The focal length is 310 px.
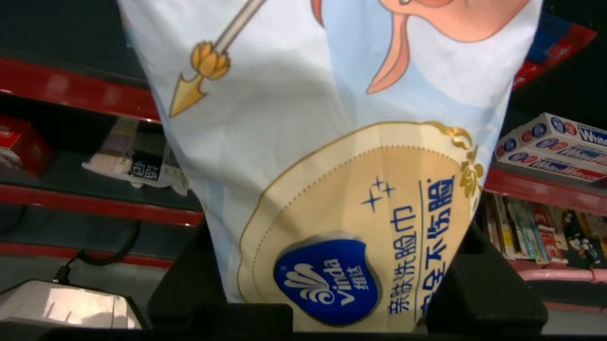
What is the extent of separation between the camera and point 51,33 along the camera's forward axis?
13.28 inches

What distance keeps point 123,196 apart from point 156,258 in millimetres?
408

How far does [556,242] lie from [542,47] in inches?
36.52

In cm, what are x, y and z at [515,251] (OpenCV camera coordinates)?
(63.2, 24.0, 91.7)

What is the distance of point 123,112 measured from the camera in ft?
1.146

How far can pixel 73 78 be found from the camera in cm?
32.7

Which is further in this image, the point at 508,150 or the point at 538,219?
the point at 538,219

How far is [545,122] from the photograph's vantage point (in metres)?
0.425

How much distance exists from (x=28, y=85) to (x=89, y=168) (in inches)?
15.42

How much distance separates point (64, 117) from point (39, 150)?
0.115 m

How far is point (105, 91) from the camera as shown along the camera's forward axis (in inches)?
13.27

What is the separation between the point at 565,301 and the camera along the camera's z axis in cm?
132.9

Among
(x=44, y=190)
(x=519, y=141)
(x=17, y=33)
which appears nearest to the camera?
(x=17, y=33)

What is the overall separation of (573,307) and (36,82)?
194.0 cm

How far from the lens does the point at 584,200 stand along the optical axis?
1.762ft

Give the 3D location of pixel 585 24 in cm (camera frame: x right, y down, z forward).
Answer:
(30.9, -16.1, 33.8)

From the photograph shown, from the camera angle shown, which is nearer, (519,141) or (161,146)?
(519,141)

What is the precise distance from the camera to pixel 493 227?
3.066 feet

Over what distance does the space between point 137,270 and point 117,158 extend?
49.6cm

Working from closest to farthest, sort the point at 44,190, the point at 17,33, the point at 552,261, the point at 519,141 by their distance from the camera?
the point at 17,33
the point at 519,141
the point at 44,190
the point at 552,261

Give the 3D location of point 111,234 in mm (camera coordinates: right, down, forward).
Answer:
(-618, 204, 992)

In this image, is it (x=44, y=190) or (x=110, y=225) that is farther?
(x=110, y=225)

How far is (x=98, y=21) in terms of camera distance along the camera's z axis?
363 millimetres
